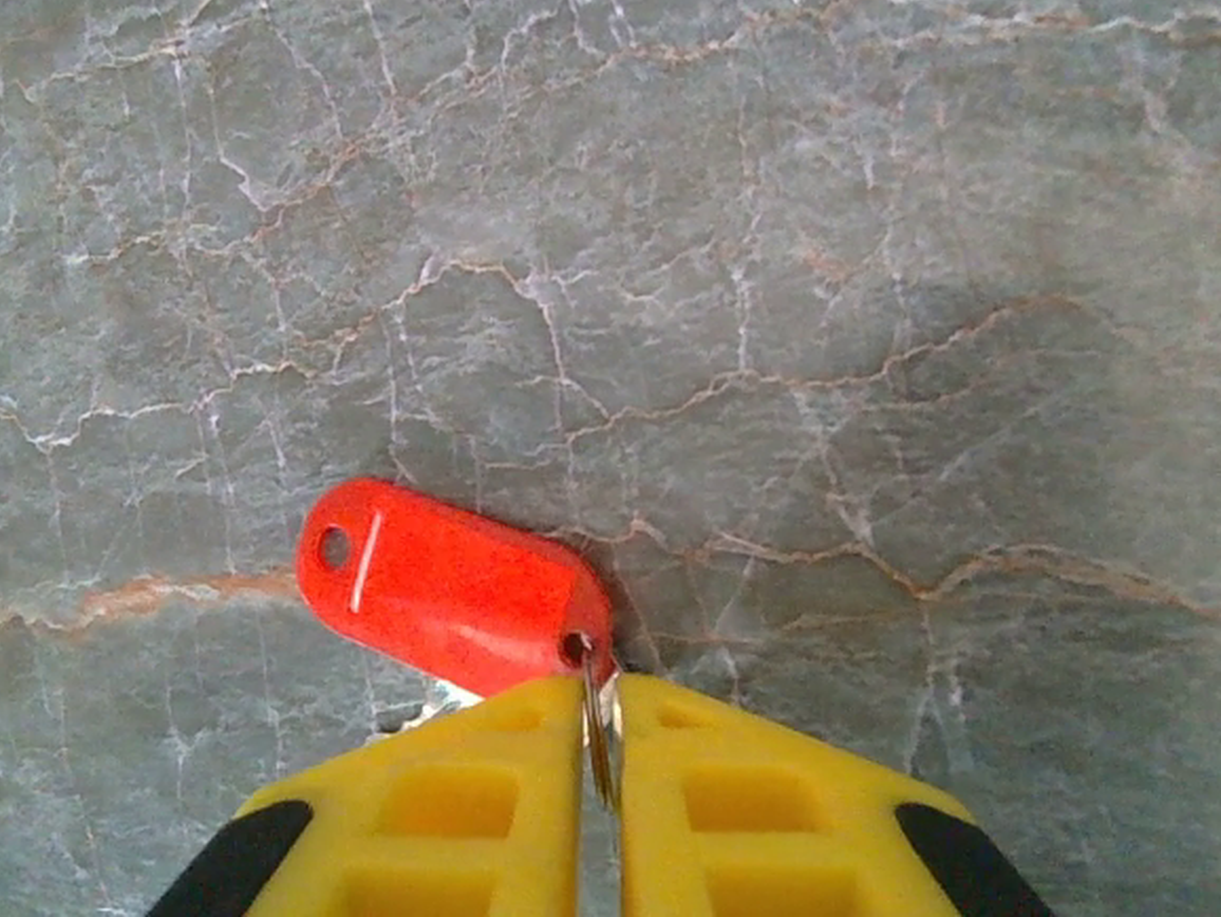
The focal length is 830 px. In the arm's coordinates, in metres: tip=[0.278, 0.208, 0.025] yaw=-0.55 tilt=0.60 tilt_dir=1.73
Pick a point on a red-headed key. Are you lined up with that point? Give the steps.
Red-headed key: at (455, 590)
Spot straight below the gripper: (628, 691)
Offset right in the picture ≈ -0.020 m
Offset up in the picture ≈ 0.012 m
Picture right, in the arm's axes = (cos(yaw), sin(yaw)) = (cos(-0.55), sin(-0.55)) = (0.853, -0.523)
Picture up, in the arm's axes = (-sin(yaw), cos(yaw)) = (0.523, 0.853)
Move = offset right · picture right + offset up · picture up = -0.020 · (0.853, -0.523) + 0.012 · (0.523, 0.853) = (-0.011, 0.021) m
Target = tip + move = (0.278, 0.208) + (-0.011, 0.021) = (0.267, 0.229) m
Length of the move = √((-0.011)² + 0.021²) = 0.024 m
Lined up (within 0.02 m)? 0.024 ≥ 0.02, so no
